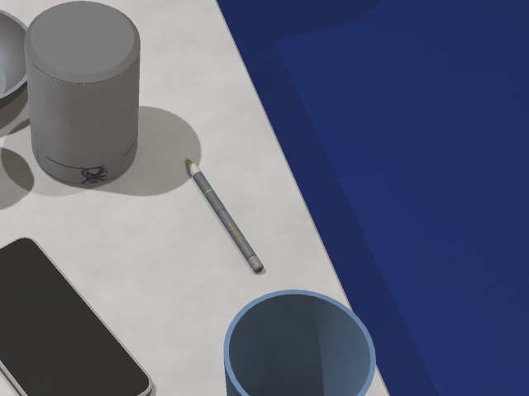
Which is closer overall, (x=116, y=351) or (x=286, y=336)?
(x=286, y=336)

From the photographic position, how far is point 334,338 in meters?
0.721

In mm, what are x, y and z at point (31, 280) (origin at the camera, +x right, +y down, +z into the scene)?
(-150, 53, 810)

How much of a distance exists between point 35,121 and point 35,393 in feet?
0.614

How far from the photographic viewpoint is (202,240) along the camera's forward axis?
853 mm

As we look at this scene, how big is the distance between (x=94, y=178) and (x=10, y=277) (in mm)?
97

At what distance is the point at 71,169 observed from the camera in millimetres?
856

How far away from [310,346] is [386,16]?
1.261m

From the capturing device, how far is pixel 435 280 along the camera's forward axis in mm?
1635

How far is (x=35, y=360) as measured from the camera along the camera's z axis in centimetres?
77.5

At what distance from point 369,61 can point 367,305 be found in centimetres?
43.4

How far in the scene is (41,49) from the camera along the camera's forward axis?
79.7 centimetres

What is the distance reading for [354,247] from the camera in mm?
1656

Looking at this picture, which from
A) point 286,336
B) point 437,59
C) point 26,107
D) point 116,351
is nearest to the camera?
point 286,336

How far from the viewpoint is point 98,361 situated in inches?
30.66

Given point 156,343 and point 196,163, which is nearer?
point 156,343

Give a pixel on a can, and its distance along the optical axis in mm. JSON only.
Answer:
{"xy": [83, 91], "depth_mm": 794}

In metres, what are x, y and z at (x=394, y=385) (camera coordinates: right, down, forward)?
(0.158, 0.229, 1.533)
